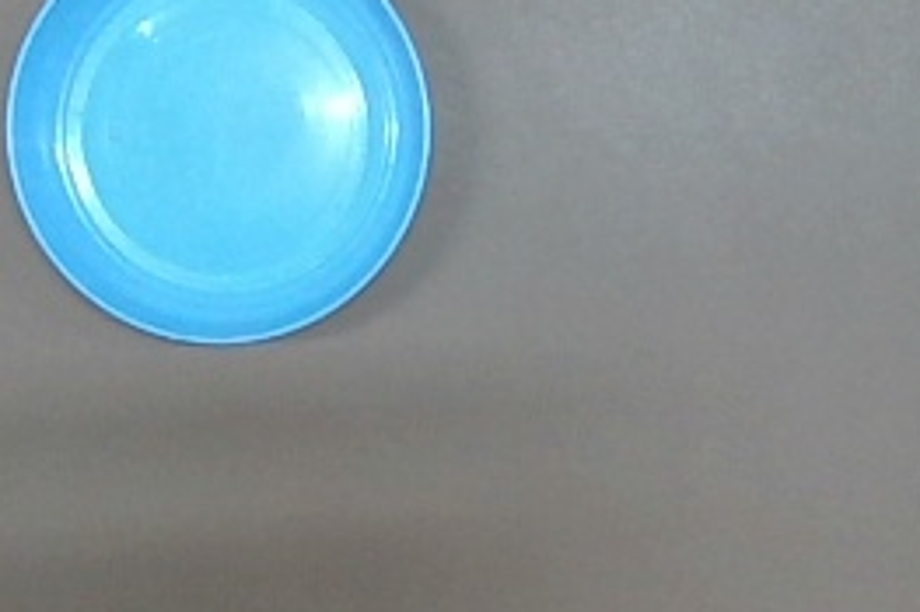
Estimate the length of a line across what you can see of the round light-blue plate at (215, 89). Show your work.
Physical span ≈ 19.6 cm
Opposite edges: (8, 129), (428, 129)
Span in the image = 428 − 8 = 420 px
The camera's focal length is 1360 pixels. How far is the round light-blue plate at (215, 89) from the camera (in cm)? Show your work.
Depth = focal length × physical span / span in the image = 1360 × 19.6 / 420 = 63.5 cm
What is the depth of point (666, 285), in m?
0.643
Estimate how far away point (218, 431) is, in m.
0.655
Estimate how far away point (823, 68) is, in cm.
63.5
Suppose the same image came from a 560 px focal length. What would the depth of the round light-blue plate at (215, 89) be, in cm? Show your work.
Depth = focal length × physical span / span in the image = 560 × 19.6 / 420 = 26.1 cm
